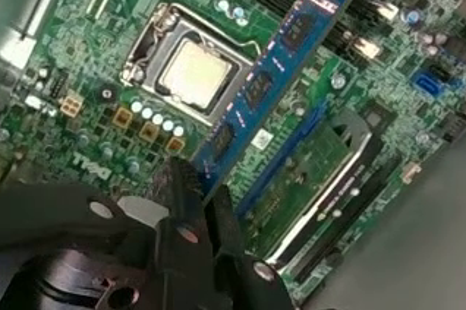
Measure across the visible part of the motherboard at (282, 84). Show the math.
Actual span ≈ 25.0 cm
Endpoints: (55, 3), (445, 142)
Span in pixels = √((445 - 55)² + (142 - 3)²) = 414 px
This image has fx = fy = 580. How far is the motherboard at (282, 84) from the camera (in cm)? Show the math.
Depth = focal length · actual span / span in pixels = 580 · 25.0 / 414 = 35.0 cm
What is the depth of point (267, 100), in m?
0.15
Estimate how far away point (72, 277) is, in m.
0.11
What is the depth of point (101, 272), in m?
0.12
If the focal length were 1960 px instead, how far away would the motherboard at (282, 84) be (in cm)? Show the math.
Depth = focal length · actual span / span in pixels = 1960 · 25.0 / 414 = 118.4 cm
